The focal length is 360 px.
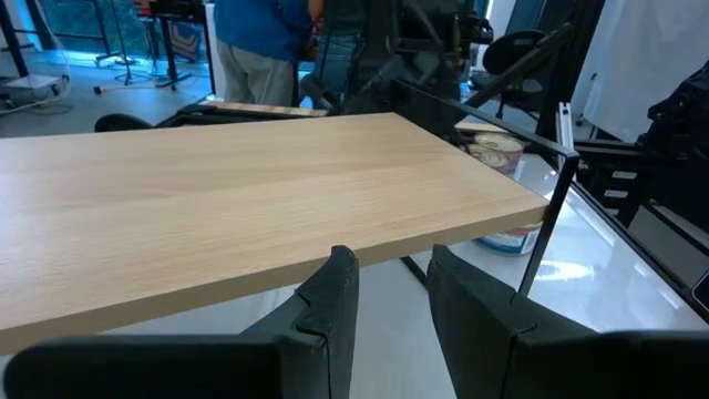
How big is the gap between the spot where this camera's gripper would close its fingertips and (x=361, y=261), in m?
0.054

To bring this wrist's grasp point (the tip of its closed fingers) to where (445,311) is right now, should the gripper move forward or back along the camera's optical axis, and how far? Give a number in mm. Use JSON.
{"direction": "back", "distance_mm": 23}

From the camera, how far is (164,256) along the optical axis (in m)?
0.145

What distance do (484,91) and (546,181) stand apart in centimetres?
20.6

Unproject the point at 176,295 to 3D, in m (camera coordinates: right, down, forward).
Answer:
(-0.066, 0.034, 0.130)

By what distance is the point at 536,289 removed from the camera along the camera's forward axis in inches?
14.95

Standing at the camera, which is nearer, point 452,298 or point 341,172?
point 452,298

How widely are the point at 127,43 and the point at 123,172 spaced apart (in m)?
5.250

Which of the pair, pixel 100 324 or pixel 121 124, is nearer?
pixel 100 324

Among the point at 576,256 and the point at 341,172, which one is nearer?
the point at 341,172

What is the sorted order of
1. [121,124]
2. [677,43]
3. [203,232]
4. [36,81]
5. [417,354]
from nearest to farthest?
1. [203,232]
2. [417,354]
3. [121,124]
4. [677,43]
5. [36,81]

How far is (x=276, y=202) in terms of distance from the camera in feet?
0.630

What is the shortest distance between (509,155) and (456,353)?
59.1 cm

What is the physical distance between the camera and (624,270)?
41.8cm

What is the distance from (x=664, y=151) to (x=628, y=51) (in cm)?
283.4

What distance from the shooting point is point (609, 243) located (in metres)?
0.469

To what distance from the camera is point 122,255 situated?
144 mm

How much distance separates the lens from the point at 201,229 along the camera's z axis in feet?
0.541

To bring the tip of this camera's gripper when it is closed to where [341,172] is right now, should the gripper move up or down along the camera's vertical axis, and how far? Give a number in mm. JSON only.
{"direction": "up", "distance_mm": 39}

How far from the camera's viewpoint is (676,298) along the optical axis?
38.3 centimetres

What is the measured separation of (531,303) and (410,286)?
31.6 centimetres

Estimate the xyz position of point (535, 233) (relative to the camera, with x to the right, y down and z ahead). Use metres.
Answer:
(0.205, 0.035, 0.413)

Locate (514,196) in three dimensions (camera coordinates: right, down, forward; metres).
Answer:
(0.096, -0.004, 0.219)

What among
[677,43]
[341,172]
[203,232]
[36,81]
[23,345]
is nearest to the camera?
[23,345]

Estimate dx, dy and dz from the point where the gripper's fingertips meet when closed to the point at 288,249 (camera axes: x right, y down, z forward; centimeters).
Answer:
(-4.0, 0.1, 4.6)

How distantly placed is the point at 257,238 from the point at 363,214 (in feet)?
0.182

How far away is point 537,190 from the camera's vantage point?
1.952 ft
